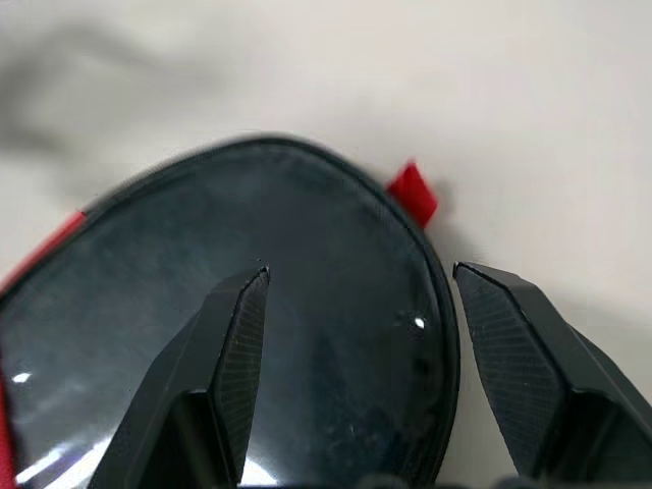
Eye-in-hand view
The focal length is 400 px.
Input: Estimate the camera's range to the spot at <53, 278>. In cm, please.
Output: 16.3
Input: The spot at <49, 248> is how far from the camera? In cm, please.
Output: 17.1
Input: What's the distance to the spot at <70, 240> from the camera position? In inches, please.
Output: 6.7
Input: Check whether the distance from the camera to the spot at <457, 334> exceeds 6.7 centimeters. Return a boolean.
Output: true
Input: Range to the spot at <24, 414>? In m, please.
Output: 0.136
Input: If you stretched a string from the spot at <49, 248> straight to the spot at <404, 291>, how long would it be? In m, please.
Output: 0.154
